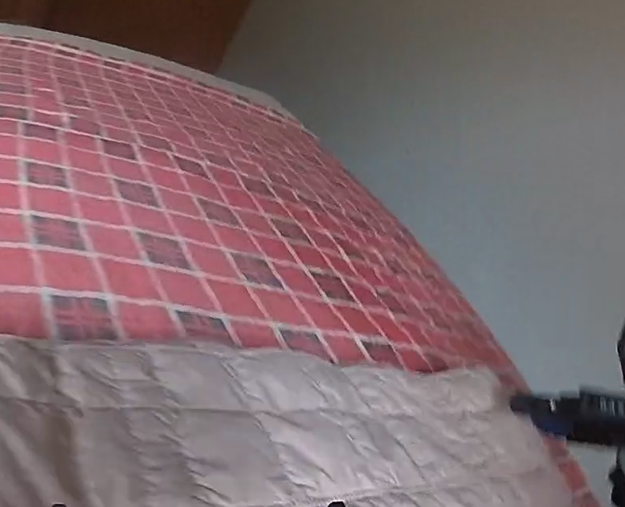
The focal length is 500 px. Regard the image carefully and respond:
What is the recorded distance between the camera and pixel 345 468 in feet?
0.985

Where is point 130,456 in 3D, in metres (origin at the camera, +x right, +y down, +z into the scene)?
(-0.091, 0.101, 0.220)

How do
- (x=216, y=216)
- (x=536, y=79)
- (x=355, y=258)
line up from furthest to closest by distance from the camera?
(x=536, y=79), (x=355, y=258), (x=216, y=216)

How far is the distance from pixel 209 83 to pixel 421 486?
977 mm

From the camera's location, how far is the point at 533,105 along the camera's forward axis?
1.243 meters

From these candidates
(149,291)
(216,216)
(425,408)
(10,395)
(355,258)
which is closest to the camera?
(10,395)

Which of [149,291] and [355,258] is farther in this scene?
[355,258]

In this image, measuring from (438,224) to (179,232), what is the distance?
110.1 cm

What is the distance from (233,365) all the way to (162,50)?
2.719m

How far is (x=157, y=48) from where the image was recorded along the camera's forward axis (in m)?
2.585

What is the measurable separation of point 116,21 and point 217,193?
234.1 centimetres

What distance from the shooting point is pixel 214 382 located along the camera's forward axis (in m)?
0.303

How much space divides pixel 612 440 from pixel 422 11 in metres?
1.631

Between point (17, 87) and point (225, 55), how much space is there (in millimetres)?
2382

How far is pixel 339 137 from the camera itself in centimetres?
185.9

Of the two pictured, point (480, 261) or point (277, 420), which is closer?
point (277, 420)

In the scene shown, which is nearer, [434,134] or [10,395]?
[10,395]

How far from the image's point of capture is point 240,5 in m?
2.651

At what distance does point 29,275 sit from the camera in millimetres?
309

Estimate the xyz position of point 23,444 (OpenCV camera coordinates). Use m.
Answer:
(-0.134, 0.086, 0.189)

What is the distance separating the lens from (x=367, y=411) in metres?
0.366

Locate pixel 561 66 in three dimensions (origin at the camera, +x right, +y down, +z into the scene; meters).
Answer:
(0.702, -0.552, 1.183)

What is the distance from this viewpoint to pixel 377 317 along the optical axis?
539 mm
